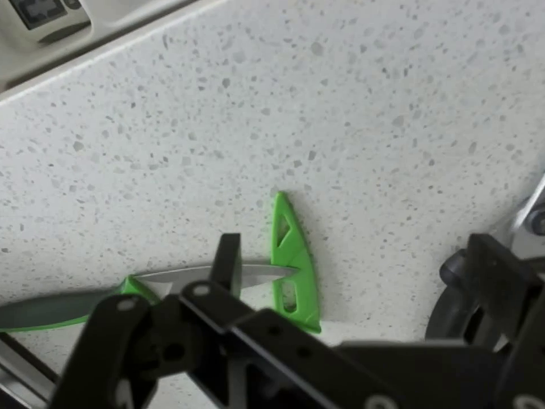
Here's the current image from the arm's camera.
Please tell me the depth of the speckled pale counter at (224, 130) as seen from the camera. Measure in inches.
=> From the viewpoint of this photo, the speckled pale counter at (224, 130) is 8 inches away.
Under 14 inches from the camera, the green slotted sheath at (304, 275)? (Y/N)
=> Y
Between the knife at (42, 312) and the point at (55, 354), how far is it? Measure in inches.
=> Measured point to point, the point at (55, 354) and the knife at (42, 312) are 2 inches apart.
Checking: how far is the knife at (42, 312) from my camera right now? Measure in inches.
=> The depth of the knife at (42, 312) is 10 inches.
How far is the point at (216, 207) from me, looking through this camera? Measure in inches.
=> By my estimate, the point at (216, 207) is 9 inches from the camera.
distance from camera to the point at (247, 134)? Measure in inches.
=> The estimated depth of the point at (247, 134) from the camera is 8 inches.
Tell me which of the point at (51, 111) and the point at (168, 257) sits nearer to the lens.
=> Of the two, the point at (51, 111) and the point at (168, 257), the one nearest the camera is the point at (51, 111).
